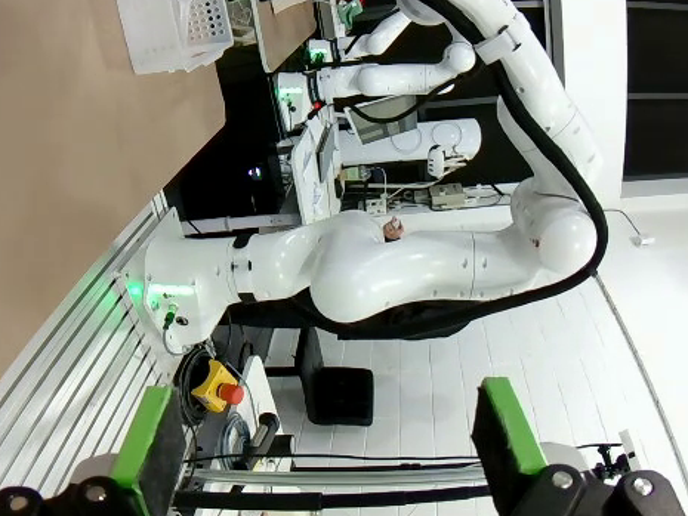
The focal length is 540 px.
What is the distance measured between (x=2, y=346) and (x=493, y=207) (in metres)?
4.689

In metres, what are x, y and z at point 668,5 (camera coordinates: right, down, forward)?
(2.927, -2.245, 3.802)

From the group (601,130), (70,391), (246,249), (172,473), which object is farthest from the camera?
(601,130)

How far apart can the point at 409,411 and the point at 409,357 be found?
0.457 m

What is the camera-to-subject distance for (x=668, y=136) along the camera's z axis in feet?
14.482

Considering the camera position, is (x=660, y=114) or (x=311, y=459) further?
(x=660, y=114)

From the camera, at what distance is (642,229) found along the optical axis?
4120mm

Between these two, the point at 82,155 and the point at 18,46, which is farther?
the point at 82,155

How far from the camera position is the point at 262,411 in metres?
1.226

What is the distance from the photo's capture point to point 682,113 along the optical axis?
4282 mm

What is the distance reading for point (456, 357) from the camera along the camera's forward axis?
10.843ft

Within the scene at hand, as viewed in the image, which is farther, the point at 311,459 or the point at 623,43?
the point at 623,43

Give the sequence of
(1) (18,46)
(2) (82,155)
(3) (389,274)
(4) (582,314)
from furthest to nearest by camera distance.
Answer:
1. (4) (582,314)
2. (3) (389,274)
3. (2) (82,155)
4. (1) (18,46)

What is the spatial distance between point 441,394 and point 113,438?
2571 mm

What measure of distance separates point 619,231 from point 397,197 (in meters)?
2.070

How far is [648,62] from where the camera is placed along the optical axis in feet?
13.421

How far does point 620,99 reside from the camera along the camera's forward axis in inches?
161.55

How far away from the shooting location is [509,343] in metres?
3.317

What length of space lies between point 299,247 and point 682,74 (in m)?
4.905

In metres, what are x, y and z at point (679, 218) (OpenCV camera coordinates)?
(3.046, -0.346, 4.184)

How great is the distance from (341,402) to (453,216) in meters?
2.382

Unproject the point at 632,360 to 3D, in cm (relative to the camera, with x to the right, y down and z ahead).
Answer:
(180.8, 64.4, 298.3)

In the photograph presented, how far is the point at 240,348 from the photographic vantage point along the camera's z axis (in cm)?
128.2
